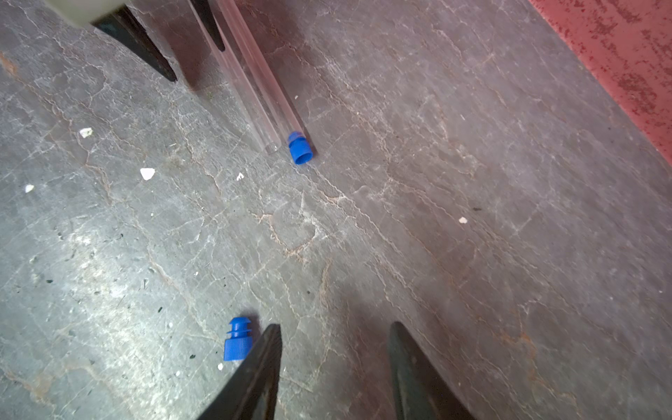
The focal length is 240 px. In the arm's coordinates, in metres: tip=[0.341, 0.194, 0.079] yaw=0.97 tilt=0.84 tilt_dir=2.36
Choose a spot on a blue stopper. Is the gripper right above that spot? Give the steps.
Blue stopper: pixel (236, 344)
Going straight down, the gripper lands at: (314, 325)
Error right in the image ≈ -0.045 m
Error up in the image ≈ -0.008 m
Image right, in the arm's axes = (cos(yaw), sin(yaw)) = (cos(0.97), sin(0.97)) = (0.565, 0.825)
Image up, in the arm's axes = (-sin(yaw), cos(yaw)) = (-0.825, 0.565)
Move = error right × image right + error up × image up = -0.045 × (0.565, 0.825) + (-0.008) × (-0.825, 0.565) = (-0.019, -0.042) m
Target = tip + move = (0.341, 0.194) + (-0.019, -0.042) = (0.322, 0.152) m
Distance to move = √((-0.019)² + (-0.042)²) = 0.046 m
Lined up (within 0.02 m)? 0.046 ≥ 0.02, so no
